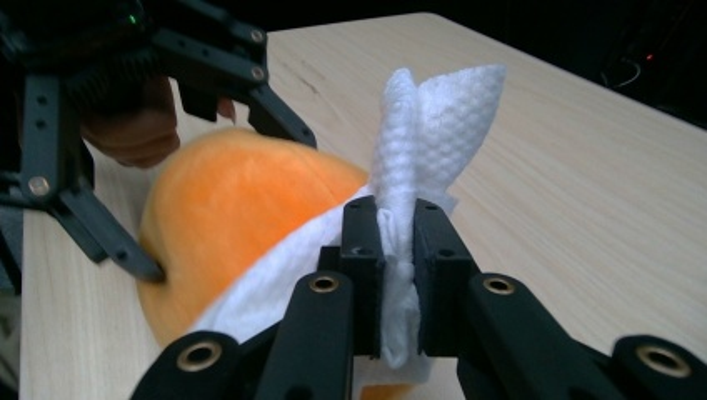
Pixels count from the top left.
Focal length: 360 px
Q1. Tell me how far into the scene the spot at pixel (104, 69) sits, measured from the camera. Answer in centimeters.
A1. 14.7 cm

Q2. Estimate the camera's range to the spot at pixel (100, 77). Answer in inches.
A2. 5.7 in

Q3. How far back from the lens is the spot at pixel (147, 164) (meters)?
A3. 0.209 m

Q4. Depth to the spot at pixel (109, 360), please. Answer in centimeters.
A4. 17.7 cm

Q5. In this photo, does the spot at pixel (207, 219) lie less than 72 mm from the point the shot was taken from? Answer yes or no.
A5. no

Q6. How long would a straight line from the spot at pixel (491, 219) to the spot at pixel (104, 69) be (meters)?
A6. 0.246 m

